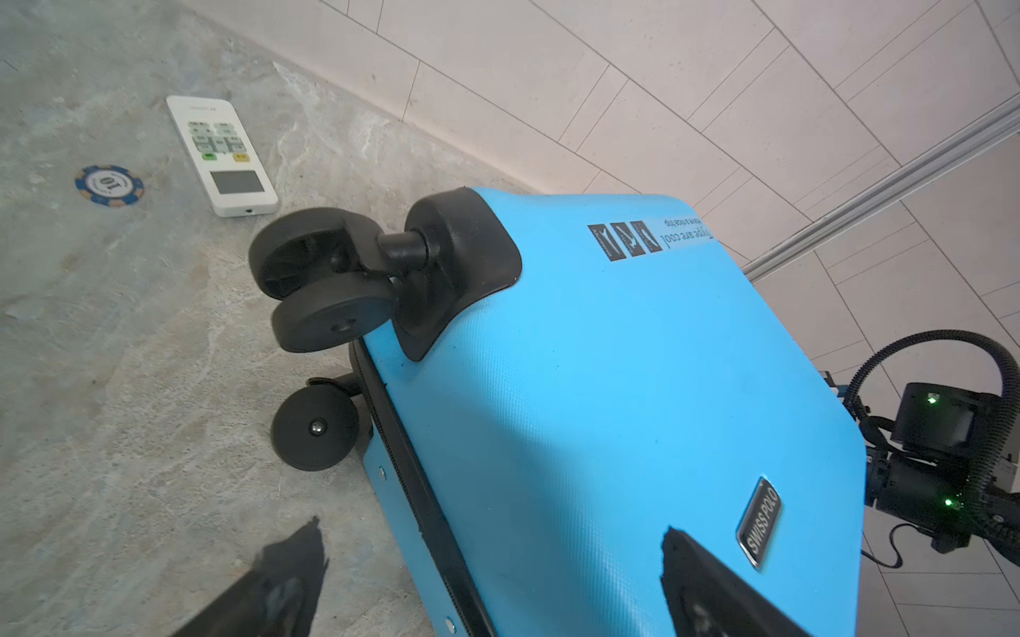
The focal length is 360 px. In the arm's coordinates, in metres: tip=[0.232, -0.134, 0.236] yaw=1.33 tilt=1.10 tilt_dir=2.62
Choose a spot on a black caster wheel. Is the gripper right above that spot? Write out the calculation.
Black caster wheel: pixel (313, 432)
Spot straight below the gripper: (339, 569)
Gap right in the image ~ -0.042 m
Gap up in the image ~ 0.077 m
Image right, in the arm's axes = (cos(yaw), sin(yaw)) = (cos(1.33), sin(1.33)) = (0.238, 0.971)
Image up, in the arm's axes = (-sin(yaw), cos(yaw)) = (-0.971, 0.238)
Move = gap right * image right + gap up * image up = -0.042 * (0.238, 0.971) + 0.077 * (-0.971, 0.238) = (-0.085, -0.022) m
New position = tip + move = (0.232, -0.134) + (-0.085, -0.022) = (0.147, -0.156) m
Length of the move = sqrt((-0.085)**2 + (-0.022)**2) = 0.088 m
Lined up (within 0.02 m)? 0.088 >= 0.02, so no
